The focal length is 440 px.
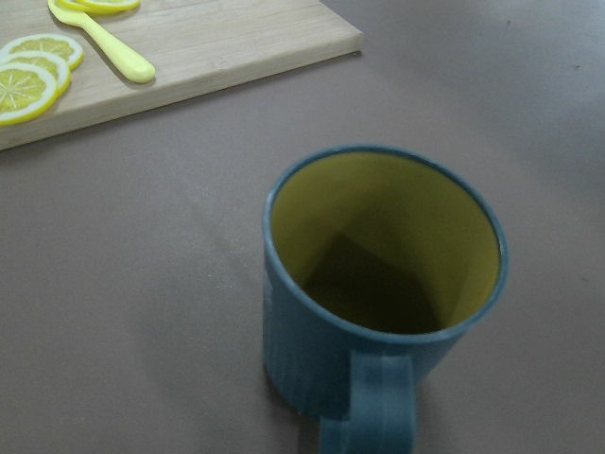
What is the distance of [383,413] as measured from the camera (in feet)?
0.380

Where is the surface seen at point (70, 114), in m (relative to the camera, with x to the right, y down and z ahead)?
(-0.154, -0.076, 0.291)

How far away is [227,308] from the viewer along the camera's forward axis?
227 millimetres

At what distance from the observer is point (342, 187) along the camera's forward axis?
18.2 cm

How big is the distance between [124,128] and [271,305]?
217mm

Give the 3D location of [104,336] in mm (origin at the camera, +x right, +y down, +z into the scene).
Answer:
(-95, 51, 211)

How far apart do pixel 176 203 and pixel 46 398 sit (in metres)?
0.123

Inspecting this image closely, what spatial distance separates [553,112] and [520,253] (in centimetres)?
17.8

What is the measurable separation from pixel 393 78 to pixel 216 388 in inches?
11.90

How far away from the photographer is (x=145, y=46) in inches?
13.64

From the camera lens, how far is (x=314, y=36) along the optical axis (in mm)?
388

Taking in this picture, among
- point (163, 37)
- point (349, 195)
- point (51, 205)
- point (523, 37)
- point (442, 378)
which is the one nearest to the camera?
point (349, 195)

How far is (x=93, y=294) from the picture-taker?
22.5 centimetres

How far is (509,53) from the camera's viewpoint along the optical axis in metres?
0.439

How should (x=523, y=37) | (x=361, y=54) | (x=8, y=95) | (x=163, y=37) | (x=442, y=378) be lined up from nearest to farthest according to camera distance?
(x=442, y=378)
(x=8, y=95)
(x=163, y=37)
(x=361, y=54)
(x=523, y=37)

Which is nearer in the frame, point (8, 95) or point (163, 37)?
point (8, 95)

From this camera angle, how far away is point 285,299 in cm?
13.4

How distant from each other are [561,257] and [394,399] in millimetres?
207

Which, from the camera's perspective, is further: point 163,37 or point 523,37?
point 523,37

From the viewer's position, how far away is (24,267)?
231 millimetres

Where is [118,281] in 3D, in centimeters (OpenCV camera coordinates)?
(-9.7, 2.7, 23.1)

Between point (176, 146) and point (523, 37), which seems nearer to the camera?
point (176, 146)

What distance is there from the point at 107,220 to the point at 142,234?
0.077 feet
